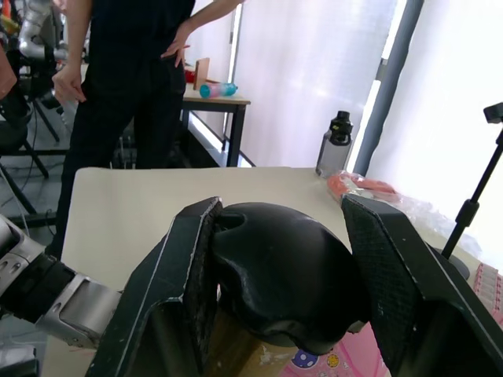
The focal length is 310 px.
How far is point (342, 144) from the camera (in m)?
0.90
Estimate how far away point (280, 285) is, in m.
0.07
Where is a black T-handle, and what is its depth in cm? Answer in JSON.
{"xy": [283, 275], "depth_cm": 7.0}
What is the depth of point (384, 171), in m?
1.03
